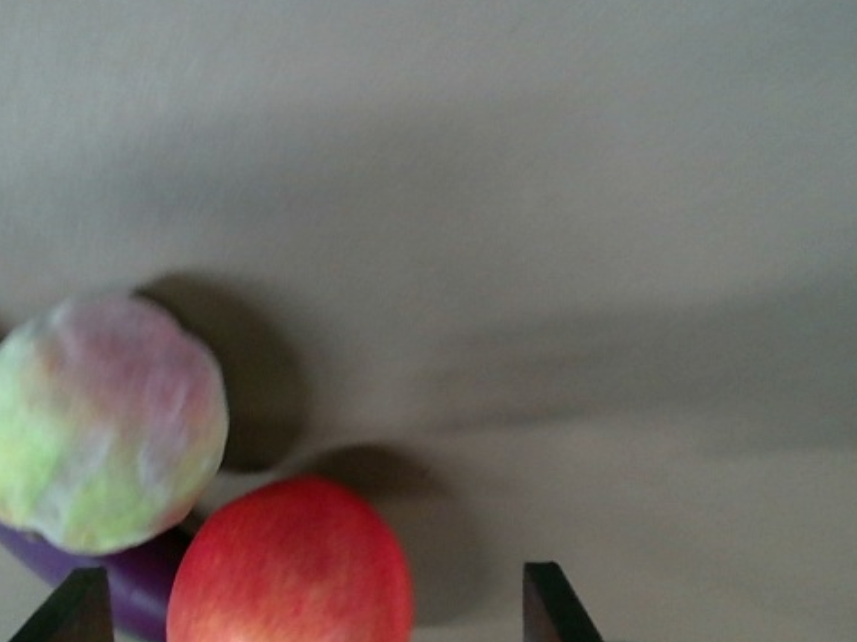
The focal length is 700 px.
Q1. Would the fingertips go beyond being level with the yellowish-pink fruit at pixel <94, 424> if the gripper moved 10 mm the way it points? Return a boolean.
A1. False

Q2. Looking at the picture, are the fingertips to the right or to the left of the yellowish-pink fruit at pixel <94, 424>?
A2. Right.

